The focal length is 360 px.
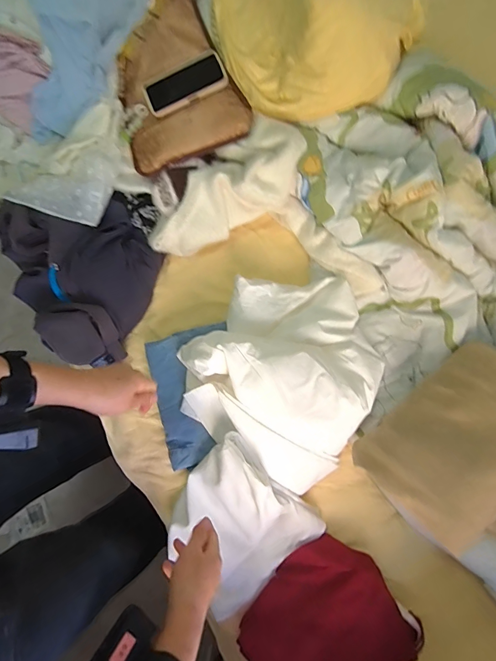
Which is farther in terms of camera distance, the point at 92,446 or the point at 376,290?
the point at 92,446

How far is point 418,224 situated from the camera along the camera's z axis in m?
0.663

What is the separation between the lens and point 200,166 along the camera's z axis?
75.6 cm

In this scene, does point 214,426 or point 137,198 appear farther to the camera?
point 137,198

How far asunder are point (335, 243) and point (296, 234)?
3.93 inches

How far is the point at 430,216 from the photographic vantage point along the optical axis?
0.651 metres

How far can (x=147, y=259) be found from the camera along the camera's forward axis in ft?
2.529

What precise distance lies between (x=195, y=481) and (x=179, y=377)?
0.608ft

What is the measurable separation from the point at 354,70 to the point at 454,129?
225 mm

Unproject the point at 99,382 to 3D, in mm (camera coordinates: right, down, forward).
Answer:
(-181, 63, 441)

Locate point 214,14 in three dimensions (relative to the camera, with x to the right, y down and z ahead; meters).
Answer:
(-0.072, -0.686, 0.786)

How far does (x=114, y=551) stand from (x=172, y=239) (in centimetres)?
60.5

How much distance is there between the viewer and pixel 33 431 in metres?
0.391

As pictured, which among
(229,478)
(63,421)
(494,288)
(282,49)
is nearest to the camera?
(229,478)

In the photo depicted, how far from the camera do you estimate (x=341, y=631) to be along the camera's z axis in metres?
0.567

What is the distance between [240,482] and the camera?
0.591m

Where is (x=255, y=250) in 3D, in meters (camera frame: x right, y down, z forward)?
(0.018, -0.176, 0.797)

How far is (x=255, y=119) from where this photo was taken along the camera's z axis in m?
0.768

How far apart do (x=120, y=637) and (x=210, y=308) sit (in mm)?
550

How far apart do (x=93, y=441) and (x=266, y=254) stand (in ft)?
1.993

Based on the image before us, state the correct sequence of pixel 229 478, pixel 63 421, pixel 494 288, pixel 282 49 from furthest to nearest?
1. pixel 63 421
2. pixel 282 49
3. pixel 494 288
4. pixel 229 478

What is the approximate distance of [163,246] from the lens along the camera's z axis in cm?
74.7

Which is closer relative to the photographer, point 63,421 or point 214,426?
point 214,426
